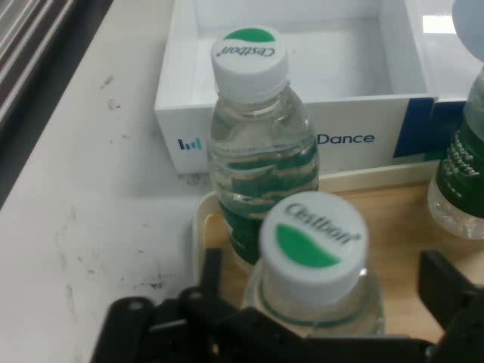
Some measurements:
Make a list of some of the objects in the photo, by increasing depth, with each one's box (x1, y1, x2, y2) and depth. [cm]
- clear plastic water bottle: [243, 192, 384, 337], 14.8 cm
- clear plastic water bottle: [209, 26, 318, 268], 21.6 cm
- clear plastic water bottle: [428, 70, 484, 240], 30.0 cm
- wooden tray: [194, 162, 484, 342], 35.7 cm
- white cardboard box: [155, 0, 481, 173], 43.0 cm

